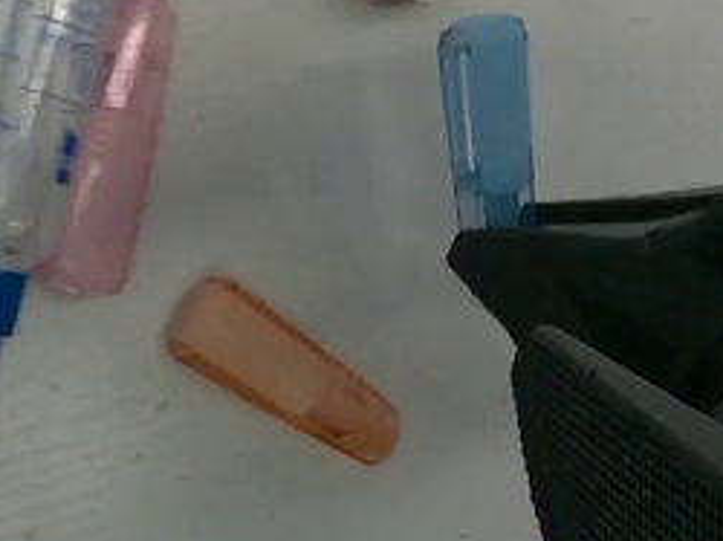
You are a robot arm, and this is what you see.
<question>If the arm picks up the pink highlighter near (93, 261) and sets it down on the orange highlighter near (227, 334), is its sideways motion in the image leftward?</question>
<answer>no</answer>
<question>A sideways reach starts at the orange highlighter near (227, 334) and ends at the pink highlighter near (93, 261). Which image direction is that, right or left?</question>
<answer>left</answer>
